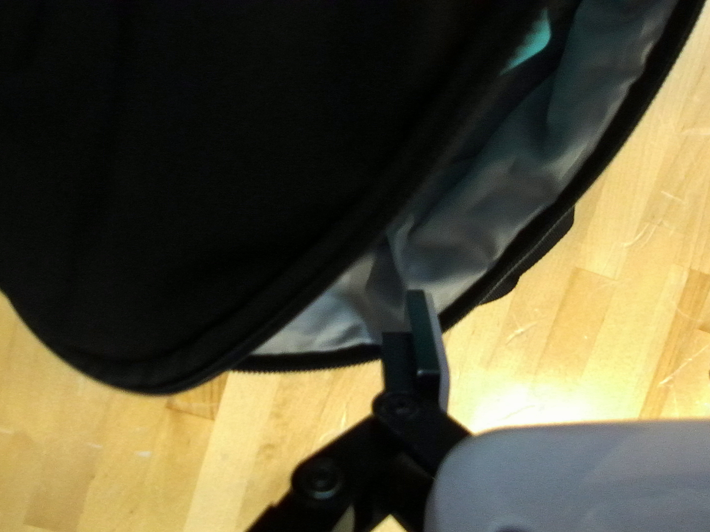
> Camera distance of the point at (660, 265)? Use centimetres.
Roughly 29.6 cm.
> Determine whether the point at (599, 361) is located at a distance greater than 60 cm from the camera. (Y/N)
N
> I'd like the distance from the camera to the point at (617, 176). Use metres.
Maybe 0.287 m.
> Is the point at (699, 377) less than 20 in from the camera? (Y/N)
Y
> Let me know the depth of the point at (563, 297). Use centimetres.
29.3 cm.
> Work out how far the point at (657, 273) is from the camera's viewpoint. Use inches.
Looks like 11.7 in.
